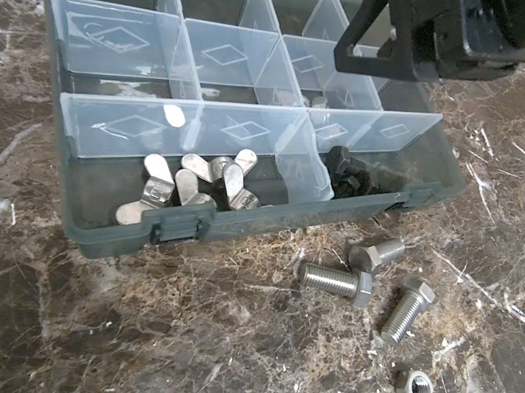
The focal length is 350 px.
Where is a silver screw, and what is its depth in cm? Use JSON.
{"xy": [417, 295], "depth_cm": 26.9}
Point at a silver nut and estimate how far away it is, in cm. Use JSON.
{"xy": [414, 388], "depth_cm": 25.7}
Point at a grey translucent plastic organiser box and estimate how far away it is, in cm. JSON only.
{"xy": [121, 42], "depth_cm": 22.9}
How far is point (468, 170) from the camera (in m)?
0.391
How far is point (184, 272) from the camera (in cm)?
22.4
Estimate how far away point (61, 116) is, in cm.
17.9
